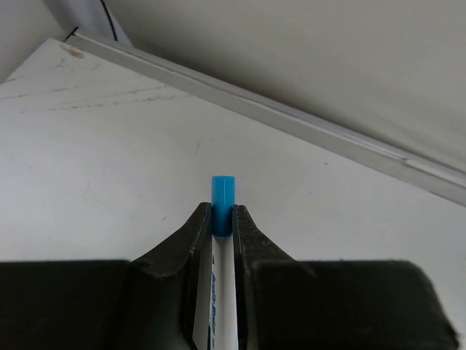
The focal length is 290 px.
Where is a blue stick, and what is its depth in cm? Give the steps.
Location: (222, 184)
Opposite edges: (223, 176), (223, 236)
Size in the image = 236 - 176 = 60 px
Physical size: about 3.1 cm
Depth = focal length * physical size / size in the image = 290 * 3.1 / 60 = 15.0 cm
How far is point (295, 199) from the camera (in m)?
0.32
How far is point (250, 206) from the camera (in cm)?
31.4
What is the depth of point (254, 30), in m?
0.31
